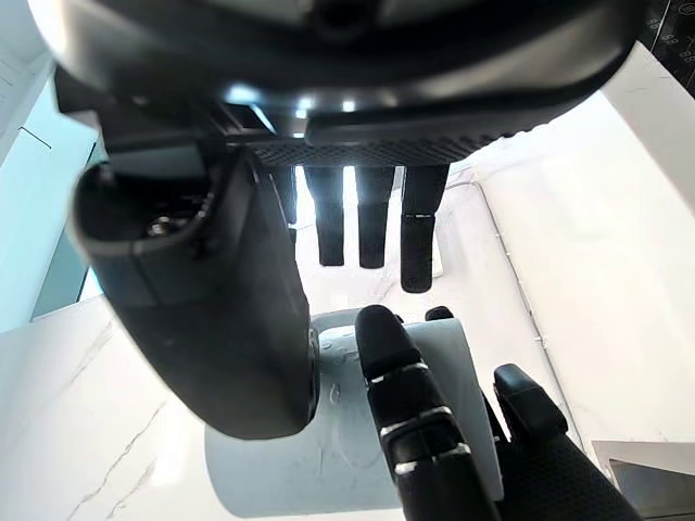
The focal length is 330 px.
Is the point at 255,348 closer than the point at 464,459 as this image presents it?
Yes

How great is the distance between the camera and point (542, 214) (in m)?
0.54

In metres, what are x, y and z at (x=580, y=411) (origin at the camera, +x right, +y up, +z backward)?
(0.370, -0.239, -0.535)

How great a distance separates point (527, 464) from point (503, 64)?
15.0cm

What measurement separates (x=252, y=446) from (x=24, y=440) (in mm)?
1473

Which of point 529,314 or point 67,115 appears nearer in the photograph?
point 67,115

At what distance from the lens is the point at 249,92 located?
4.8 centimetres

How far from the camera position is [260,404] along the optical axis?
0.07 metres

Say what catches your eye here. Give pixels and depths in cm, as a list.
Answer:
- cup [348,466]: 10.7 cm

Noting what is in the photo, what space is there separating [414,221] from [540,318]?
594mm

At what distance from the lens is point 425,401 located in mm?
86

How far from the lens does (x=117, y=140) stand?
4.8cm

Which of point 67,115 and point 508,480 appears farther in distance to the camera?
point 508,480

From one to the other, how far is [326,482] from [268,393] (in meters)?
0.06

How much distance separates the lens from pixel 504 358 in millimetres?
664

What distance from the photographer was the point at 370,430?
0.11 m

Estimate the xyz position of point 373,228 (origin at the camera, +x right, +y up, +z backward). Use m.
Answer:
(0.010, 0.020, -0.177)

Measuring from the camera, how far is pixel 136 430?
83.0cm
